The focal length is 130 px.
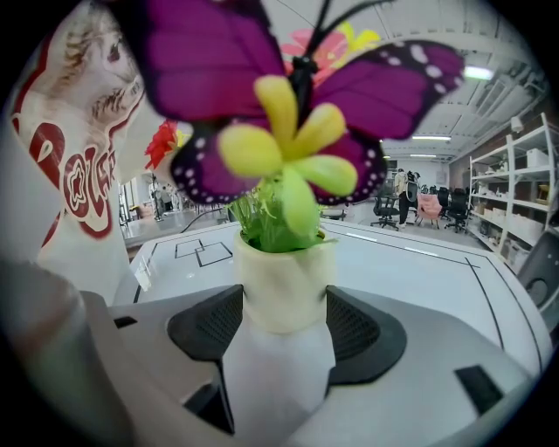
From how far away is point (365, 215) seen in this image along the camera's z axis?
3.881 meters

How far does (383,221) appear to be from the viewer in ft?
8.697

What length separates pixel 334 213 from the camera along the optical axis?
2.369m
